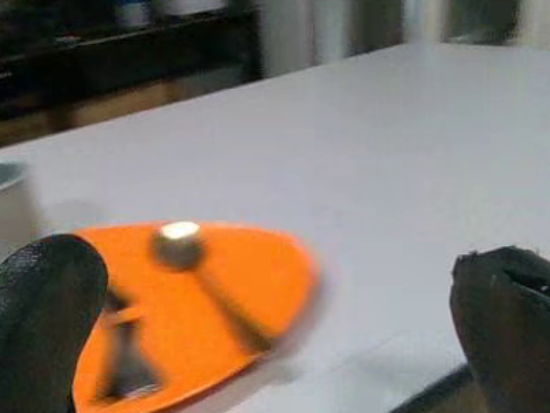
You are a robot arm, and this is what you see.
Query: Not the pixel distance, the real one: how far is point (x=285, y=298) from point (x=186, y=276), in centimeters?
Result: 7.7 centimeters.
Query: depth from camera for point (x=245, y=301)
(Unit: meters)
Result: 0.358 meters.
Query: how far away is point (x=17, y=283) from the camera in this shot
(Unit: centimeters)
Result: 7.3 centimeters.
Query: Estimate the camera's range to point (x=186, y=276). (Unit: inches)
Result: 15.3 inches.
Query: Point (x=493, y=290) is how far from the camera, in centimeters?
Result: 8.9 centimeters.
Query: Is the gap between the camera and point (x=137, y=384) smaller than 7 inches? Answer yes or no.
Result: No.
